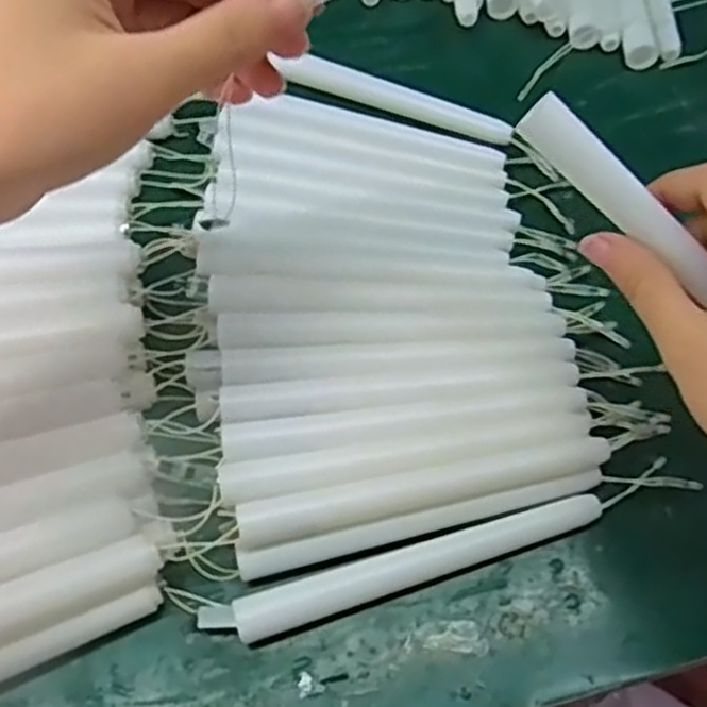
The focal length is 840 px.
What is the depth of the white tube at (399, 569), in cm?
32.9
